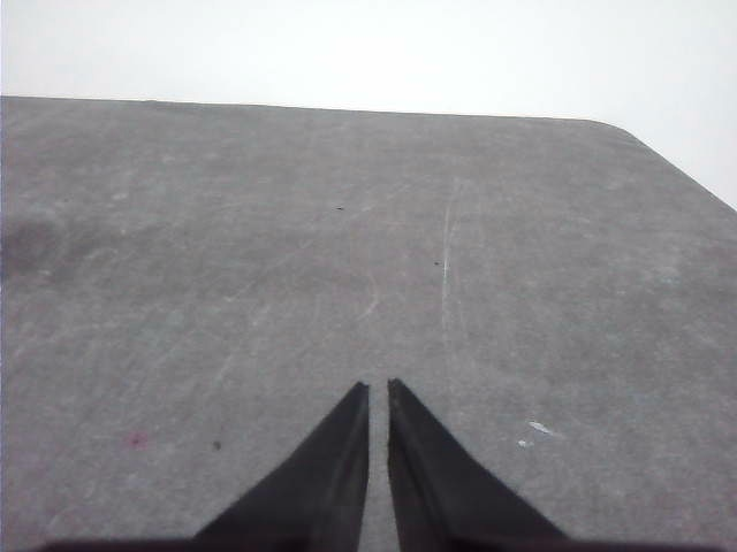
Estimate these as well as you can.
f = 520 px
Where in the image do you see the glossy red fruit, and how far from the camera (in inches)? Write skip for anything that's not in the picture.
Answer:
skip
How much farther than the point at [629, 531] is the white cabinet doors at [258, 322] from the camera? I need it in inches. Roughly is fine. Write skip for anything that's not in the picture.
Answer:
skip
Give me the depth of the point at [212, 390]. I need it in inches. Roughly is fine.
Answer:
The point at [212, 390] sits about 11 inches away.
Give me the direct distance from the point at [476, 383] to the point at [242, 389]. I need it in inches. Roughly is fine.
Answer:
Close to 5 inches.
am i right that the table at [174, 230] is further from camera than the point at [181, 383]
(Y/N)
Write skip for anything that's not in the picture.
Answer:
Y.
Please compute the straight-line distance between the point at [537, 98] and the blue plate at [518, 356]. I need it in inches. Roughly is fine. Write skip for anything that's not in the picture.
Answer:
skip
